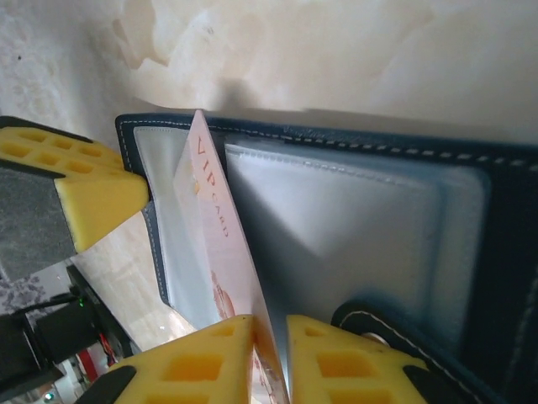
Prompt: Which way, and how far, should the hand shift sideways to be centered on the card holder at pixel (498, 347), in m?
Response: That's 0.042 m to the right.

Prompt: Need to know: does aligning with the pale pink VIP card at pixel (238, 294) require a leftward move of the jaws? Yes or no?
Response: yes

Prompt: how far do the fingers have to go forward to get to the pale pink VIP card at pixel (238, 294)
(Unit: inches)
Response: Approx. 0.5 in.

